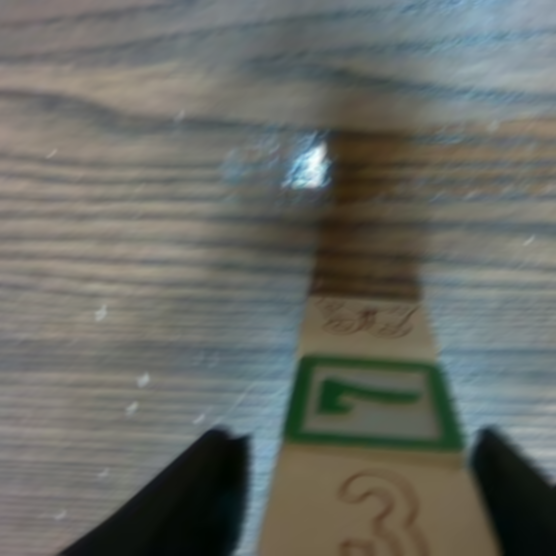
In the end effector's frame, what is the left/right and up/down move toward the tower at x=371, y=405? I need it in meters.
right 0.006 metres; up 0.013 metres
